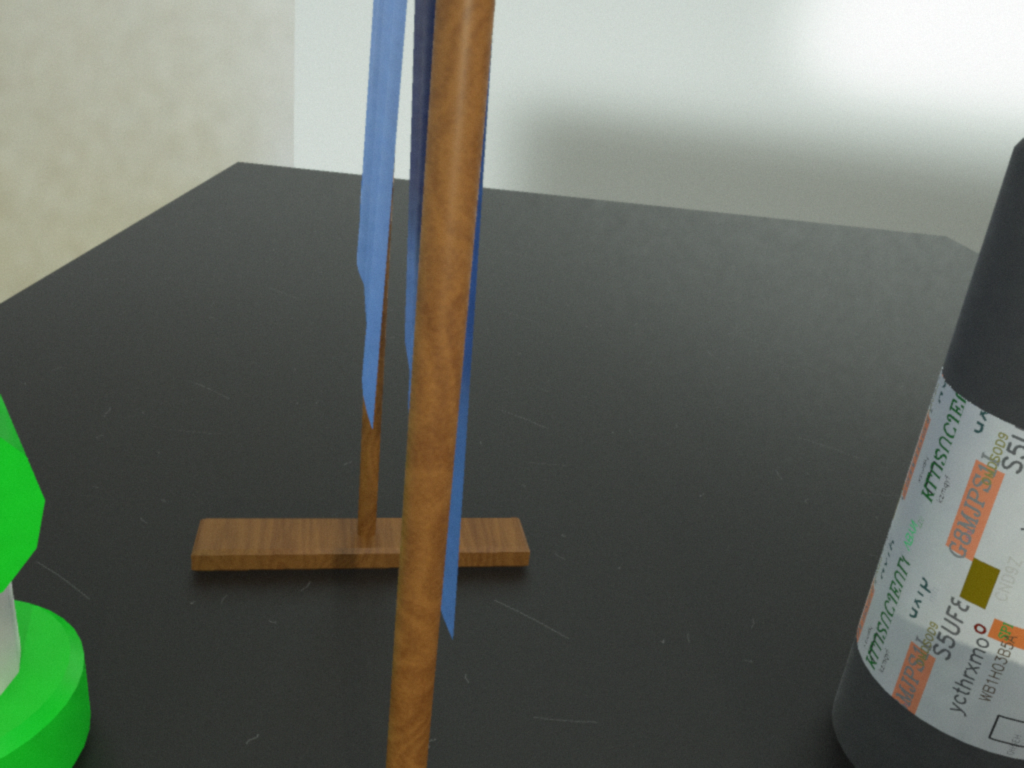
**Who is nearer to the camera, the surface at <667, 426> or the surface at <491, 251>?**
The surface at <667, 426>

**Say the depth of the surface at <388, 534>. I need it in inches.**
Roughly 17.1 in

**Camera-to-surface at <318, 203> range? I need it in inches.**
Roughly 43.8 in

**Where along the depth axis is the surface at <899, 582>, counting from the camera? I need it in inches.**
Roughly 12.6 in

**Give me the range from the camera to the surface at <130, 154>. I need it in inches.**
Roughly 134.1 in

